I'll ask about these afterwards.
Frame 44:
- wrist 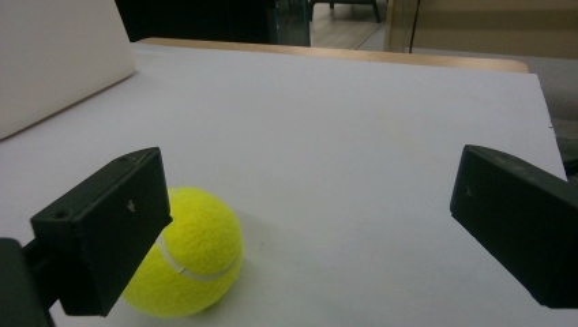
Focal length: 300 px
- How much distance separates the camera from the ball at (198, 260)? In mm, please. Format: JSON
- {"result_mm": 131}
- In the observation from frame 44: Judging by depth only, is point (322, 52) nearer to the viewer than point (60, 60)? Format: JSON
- {"result": false}
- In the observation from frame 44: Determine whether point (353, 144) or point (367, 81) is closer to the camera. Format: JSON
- {"result": "point (353, 144)"}
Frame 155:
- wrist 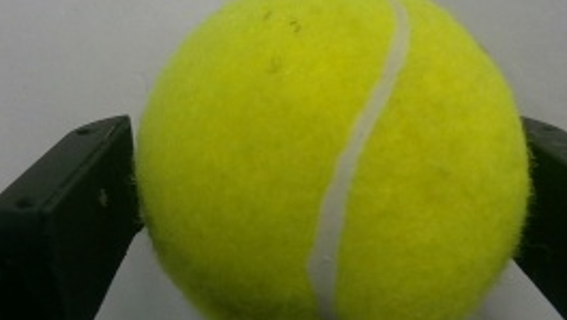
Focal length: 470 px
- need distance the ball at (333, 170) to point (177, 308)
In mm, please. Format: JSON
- {"result_mm": 81}
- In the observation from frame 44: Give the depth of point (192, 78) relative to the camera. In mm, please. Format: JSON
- {"result_mm": 445}
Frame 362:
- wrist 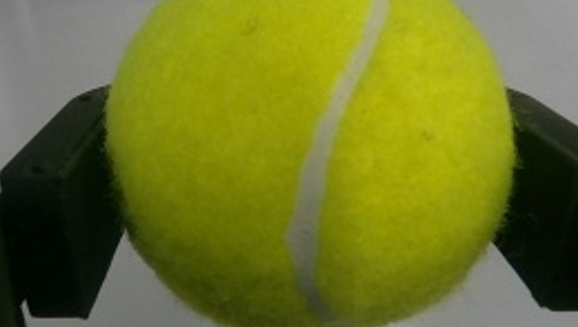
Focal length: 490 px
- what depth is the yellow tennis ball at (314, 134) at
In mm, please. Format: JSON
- {"result_mm": 61}
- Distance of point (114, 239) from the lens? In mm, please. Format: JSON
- {"result_mm": 88}
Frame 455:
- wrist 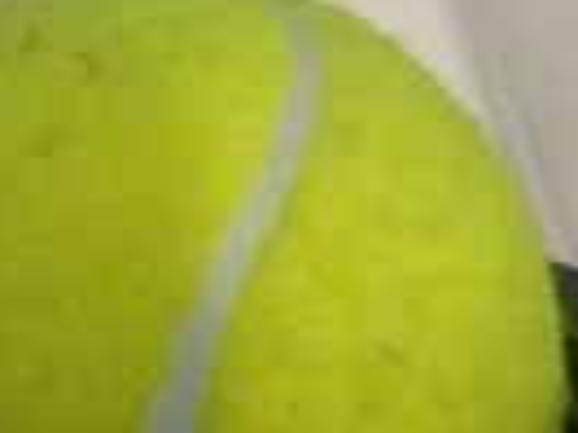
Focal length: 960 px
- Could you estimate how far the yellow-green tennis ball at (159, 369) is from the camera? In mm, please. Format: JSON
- {"result_mm": 59}
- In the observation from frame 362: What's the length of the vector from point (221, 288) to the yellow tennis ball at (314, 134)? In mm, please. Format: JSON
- {"result_mm": 26}
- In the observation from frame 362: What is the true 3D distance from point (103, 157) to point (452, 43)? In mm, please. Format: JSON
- {"result_mm": 59}
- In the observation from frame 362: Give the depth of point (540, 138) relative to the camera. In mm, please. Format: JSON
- {"result_mm": 83}
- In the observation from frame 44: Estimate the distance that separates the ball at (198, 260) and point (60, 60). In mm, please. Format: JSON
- {"result_mm": 385}
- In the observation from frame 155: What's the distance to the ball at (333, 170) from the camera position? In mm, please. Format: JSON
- {"result_mm": 52}
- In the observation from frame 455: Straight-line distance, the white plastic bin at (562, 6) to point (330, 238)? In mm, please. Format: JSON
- {"result_mm": 284}
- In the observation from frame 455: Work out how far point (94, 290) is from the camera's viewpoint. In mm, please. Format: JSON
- {"result_mm": 60}
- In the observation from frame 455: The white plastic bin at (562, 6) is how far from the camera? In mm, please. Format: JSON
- {"result_mm": 330}
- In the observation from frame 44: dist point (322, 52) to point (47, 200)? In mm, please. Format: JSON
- {"result_mm": 456}
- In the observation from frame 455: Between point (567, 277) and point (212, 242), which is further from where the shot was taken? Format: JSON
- {"result": "point (567, 277)"}
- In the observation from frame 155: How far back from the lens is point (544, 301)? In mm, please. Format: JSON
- {"result_mm": 114}
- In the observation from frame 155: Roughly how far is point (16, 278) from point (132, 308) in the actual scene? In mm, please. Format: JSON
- {"result_mm": 55}
